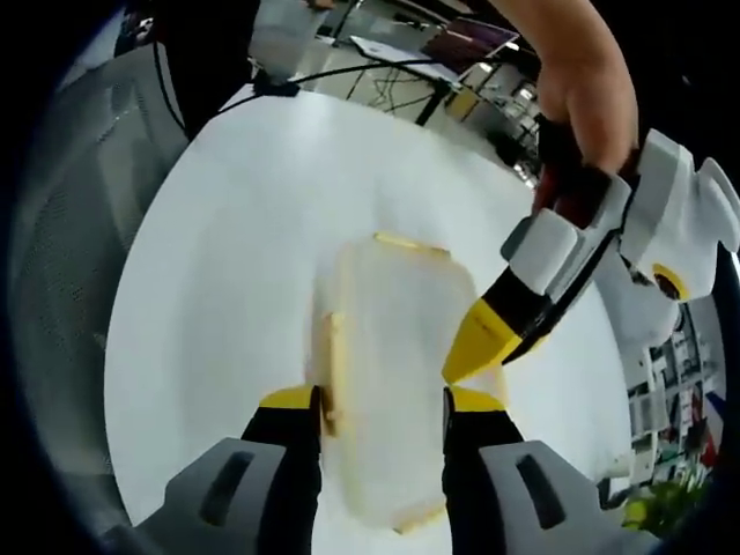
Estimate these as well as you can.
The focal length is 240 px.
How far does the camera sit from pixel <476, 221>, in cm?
38.1 cm

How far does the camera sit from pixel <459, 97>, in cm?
373.0 cm

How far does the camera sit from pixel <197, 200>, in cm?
18.6 cm

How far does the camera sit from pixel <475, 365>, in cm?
10.1 cm

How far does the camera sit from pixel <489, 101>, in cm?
371.4 cm

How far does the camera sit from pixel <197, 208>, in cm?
18.3 cm

